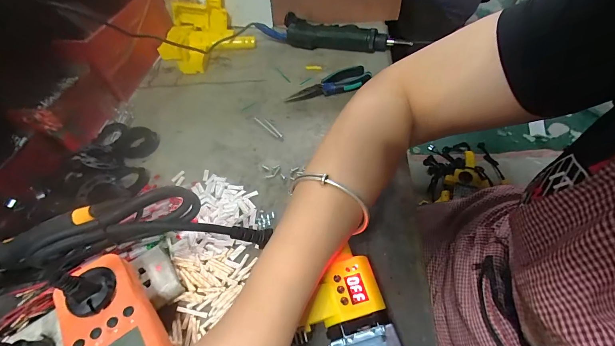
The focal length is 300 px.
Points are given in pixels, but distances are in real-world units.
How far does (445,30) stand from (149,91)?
3.474 feet

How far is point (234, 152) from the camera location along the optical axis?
18.35 inches

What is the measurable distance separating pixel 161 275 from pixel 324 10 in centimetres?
75.8

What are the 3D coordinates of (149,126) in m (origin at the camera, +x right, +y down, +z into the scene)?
(-0.266, -0.079, 0.508)

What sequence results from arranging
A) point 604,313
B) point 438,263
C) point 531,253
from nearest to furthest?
1. point 604,313
2. point 531,253
3. point 438,263

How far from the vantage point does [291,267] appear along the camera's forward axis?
0.648 feet

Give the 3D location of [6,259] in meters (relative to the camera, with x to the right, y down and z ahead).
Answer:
(-0.263, 0.075, 0.264)

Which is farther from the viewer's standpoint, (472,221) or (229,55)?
(229,55)

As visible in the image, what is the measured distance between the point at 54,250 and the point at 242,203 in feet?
0.719

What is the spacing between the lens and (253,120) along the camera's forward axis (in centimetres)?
50.0

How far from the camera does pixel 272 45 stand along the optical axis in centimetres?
66.3

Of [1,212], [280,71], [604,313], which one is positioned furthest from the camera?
[280,71]

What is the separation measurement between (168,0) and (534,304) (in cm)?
80.2

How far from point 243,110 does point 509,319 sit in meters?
0.483

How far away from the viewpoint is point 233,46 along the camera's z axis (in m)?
0.656

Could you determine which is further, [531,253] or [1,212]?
[1,212]

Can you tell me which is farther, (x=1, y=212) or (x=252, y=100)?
(x=252, y=100)

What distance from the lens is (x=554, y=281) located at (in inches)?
8.79

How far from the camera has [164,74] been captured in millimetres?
604

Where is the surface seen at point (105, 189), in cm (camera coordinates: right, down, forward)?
(-26.1, 2.1, 39.1)

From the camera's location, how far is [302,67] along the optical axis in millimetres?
595

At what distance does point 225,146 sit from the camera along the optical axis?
47.4 centimetres

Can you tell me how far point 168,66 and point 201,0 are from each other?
0.186 meters
